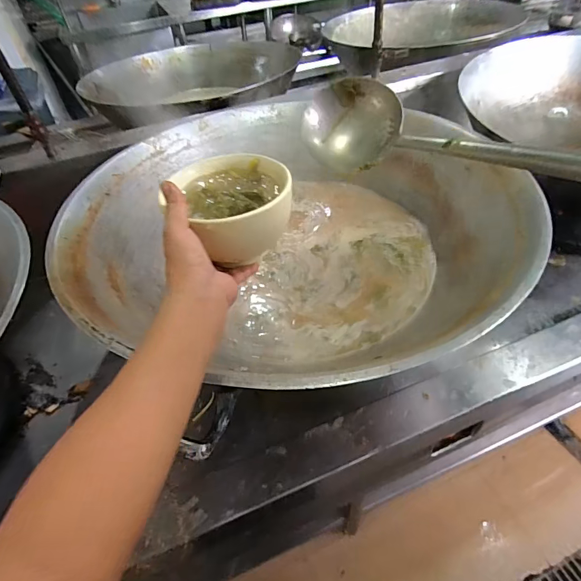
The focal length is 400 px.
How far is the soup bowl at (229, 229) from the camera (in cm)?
43.4
